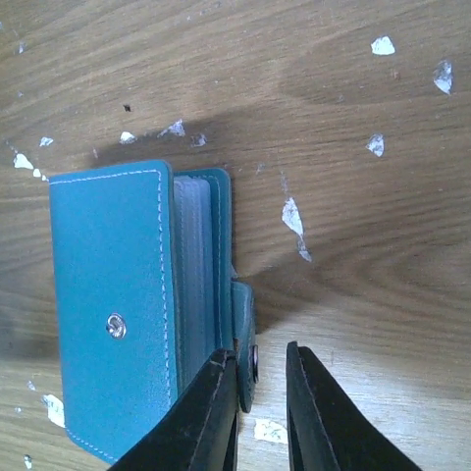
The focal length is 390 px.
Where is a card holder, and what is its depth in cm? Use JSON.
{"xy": [148, 301], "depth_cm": 11.6}
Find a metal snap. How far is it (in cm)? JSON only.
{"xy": [116, 326], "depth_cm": 12.6}
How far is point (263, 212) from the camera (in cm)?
13.9
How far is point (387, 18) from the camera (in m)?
0.120
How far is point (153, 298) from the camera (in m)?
0.115
